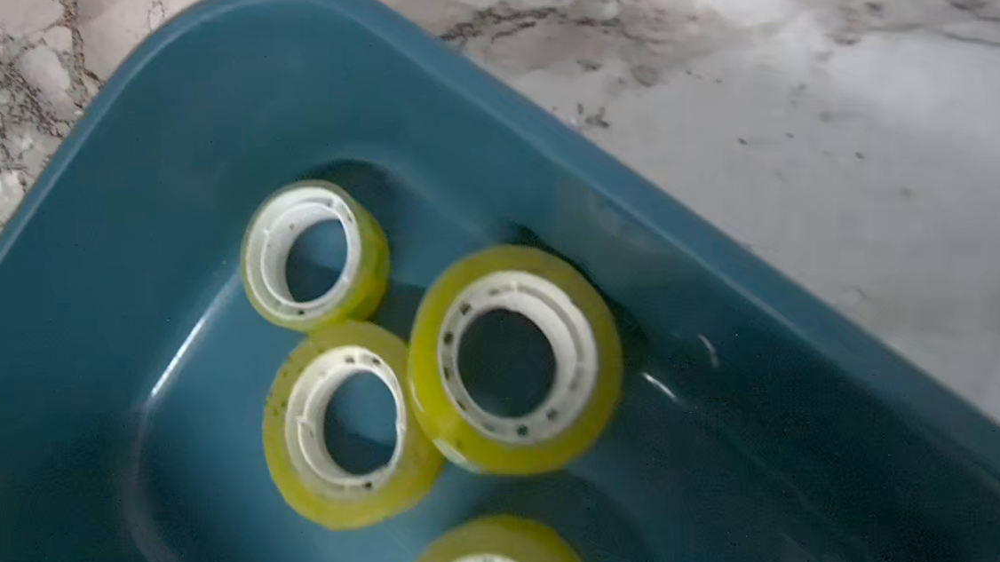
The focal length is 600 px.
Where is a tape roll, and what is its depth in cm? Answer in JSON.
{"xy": [520, 280], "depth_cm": 12.9}
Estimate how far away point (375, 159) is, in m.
0.173
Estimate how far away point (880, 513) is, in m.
0.113
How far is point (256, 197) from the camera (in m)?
0.178
